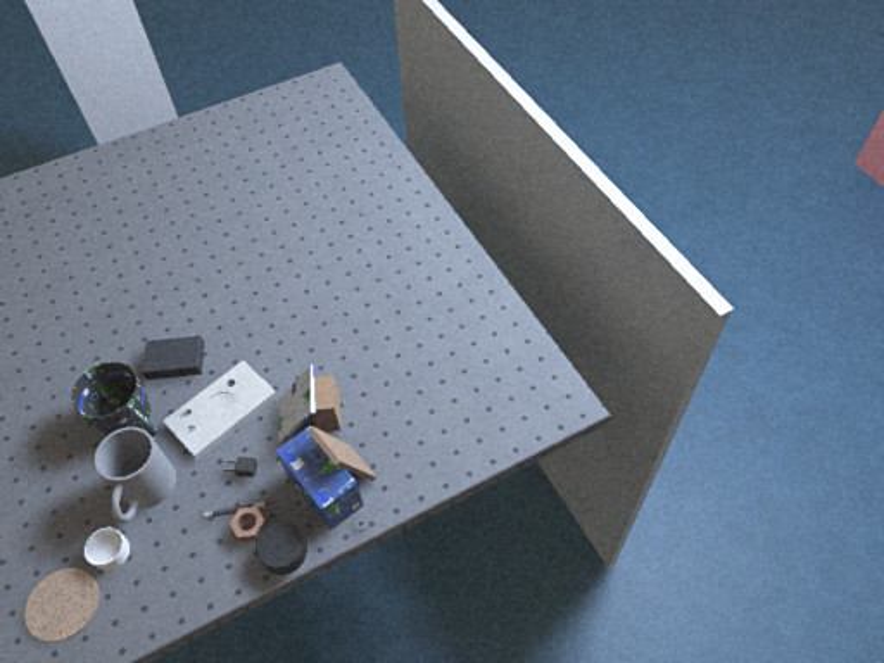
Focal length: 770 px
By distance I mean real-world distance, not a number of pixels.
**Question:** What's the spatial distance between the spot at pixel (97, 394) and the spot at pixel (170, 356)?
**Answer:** 0.112 m

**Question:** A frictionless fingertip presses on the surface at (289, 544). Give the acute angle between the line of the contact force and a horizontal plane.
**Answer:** 90 deg

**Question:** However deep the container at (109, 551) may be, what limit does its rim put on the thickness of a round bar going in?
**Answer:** 0.046 m

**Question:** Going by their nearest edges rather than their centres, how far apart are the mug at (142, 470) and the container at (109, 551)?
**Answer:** 0.012 m

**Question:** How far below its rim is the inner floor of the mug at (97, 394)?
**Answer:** 0.070 m

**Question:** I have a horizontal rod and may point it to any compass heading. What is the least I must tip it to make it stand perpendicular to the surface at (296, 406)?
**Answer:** 37 deg

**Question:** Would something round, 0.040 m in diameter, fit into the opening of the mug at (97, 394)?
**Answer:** yep

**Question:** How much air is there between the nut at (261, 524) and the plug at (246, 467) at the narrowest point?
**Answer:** 0.051 m

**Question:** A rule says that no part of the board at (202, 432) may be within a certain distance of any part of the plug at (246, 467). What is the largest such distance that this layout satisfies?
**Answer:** 0.035 m

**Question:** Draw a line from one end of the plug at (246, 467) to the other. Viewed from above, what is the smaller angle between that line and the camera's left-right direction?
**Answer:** 5 deg

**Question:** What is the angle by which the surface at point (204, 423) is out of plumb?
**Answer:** 90 deg

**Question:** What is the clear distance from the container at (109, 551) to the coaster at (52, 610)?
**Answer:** 0.011 m

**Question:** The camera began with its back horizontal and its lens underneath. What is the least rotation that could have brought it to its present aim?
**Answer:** 35 deg

